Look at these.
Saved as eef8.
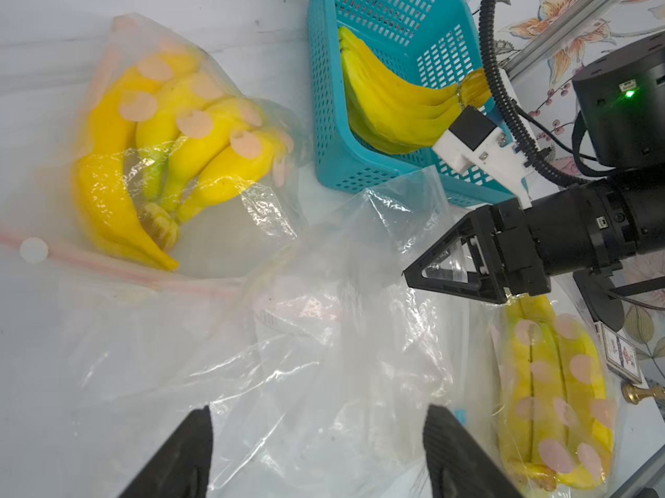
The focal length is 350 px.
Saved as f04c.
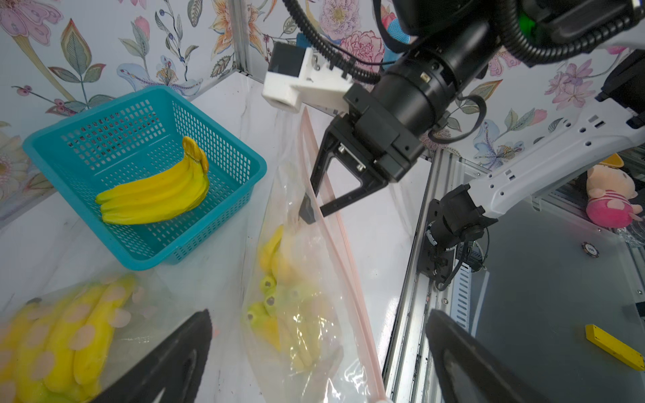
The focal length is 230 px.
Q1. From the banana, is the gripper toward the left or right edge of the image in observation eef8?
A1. Right

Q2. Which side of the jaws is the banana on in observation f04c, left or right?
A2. Left

